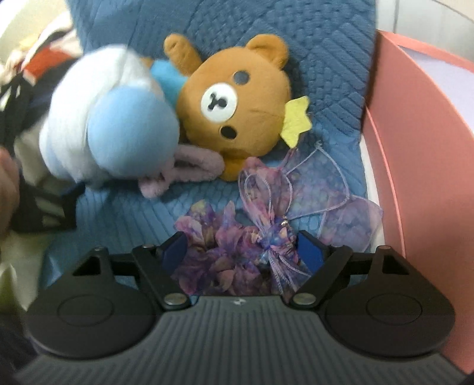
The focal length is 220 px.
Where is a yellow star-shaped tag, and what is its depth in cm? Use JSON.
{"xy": [296, 121], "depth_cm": 17.5}
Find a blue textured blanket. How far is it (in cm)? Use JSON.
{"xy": [326, 44], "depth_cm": 15.5}
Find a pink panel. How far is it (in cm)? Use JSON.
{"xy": [414, 148], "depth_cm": 10.7}
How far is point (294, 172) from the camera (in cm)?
19.9
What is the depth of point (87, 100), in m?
0.119
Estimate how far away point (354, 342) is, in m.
0.035
